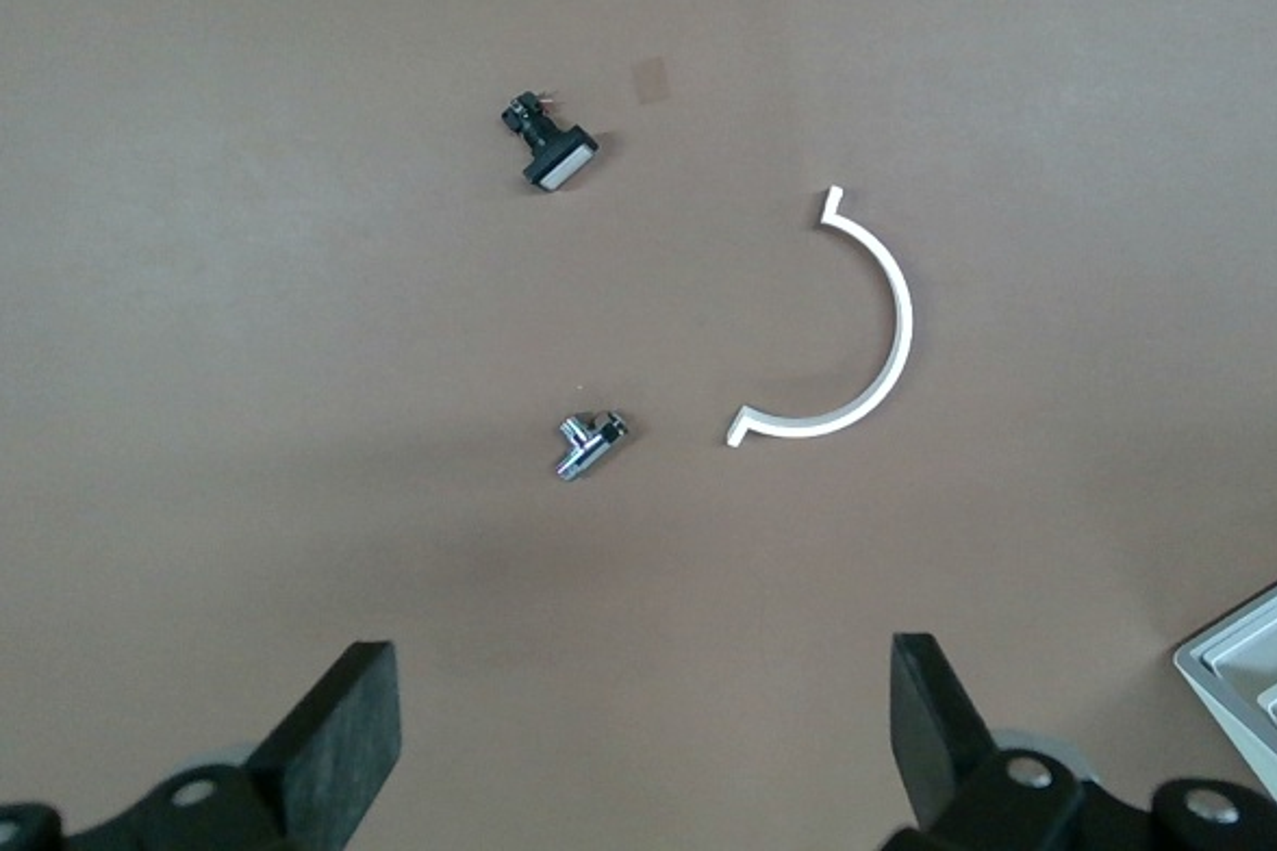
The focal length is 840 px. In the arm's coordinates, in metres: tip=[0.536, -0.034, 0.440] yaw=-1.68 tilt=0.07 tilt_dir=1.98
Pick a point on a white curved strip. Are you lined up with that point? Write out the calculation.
White curved strip: pixel (750, 417)
Where the gripper would land: (727, 349)
Gap right in the image ≈ 0.016 m
Gap up in the image ≈ -0.049 m
Image right, in the arm's axes = (cos(yaw), sin(yaw)) = (cos(-1.68), sin(-1.68)) = (-0.109, -0.994)
Image up, in the arm's axes = (-sin(yaw), cos(yaw)) = (0.994, -0.109)
Move = gap right * image right + gap up * image up = 0.016 * (-0.109, -0.994) + (-0.049) * (0.994, -0.109) = (-0.050, -0.011) m
New position = tip + move = (0.536, -0.034) + (-0.050, -0.011) = (0.486, -0.045) m
Length of the move = sqrt((-0.050)^2 + (-0.011)^2) = 0.051 m
Lined up (within 0.02 m)? 0.051 >= 0.02, so no
